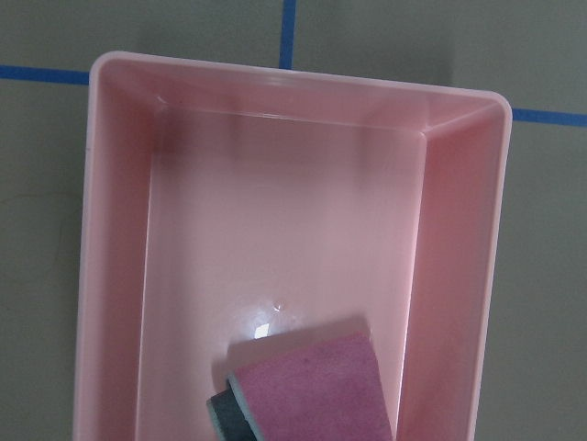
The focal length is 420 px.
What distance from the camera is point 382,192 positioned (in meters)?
0.352

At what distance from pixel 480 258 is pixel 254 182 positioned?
17.6 centimetres

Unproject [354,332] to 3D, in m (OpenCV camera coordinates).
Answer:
(0.051, 0.096, 0.360)

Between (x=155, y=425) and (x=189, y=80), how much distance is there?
0.910 ft

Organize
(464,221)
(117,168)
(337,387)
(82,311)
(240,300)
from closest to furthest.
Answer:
(82,311) → (117,168) → (464,221) → (337,387) → (240,300)

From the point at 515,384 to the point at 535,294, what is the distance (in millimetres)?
83

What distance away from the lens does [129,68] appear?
0.247 metres

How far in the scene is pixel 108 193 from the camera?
0.261m

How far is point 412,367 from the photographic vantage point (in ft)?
1.163

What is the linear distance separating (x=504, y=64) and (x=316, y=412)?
1.056ft

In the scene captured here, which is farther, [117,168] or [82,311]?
[117,168]

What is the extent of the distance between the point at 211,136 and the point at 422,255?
196 mm

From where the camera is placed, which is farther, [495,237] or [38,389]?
[38,389]

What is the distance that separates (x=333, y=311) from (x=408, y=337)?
0.069 m

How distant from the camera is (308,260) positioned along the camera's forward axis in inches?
13.85

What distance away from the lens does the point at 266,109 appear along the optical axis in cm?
32.4

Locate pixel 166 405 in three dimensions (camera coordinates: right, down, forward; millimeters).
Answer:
(-106, 155, 352)

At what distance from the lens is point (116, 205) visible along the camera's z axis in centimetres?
27.4

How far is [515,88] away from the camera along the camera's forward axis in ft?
1.170

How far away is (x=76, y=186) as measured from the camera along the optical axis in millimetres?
335

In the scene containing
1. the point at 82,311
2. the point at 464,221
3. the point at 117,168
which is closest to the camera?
the point at 82,311

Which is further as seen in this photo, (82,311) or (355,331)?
(355,331)

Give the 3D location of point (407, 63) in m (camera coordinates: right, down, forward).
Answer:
(0.093, -0.127, 0.347)
